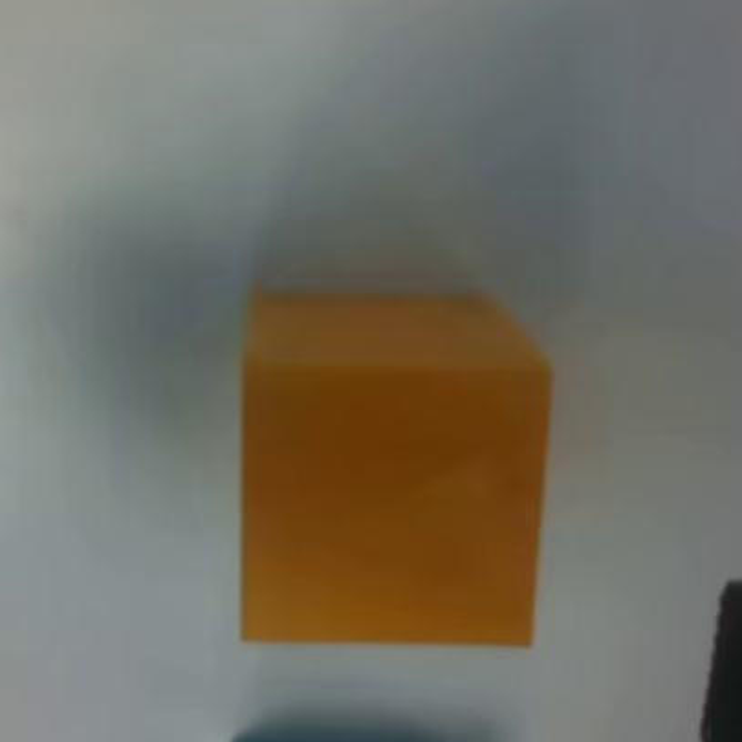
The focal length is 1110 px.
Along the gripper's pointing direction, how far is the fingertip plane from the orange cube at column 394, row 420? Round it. 4 cm
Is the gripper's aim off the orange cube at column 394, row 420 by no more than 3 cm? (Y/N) Y
